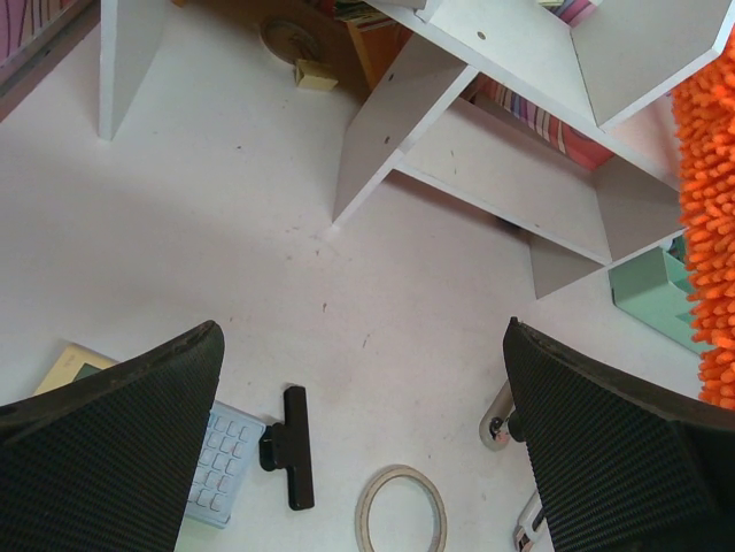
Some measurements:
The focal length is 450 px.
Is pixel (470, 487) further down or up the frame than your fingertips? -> down
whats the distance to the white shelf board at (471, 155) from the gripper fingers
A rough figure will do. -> 39 centimetres
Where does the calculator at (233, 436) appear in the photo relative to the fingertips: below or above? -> below
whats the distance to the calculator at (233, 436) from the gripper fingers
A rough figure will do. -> 25 centimetres
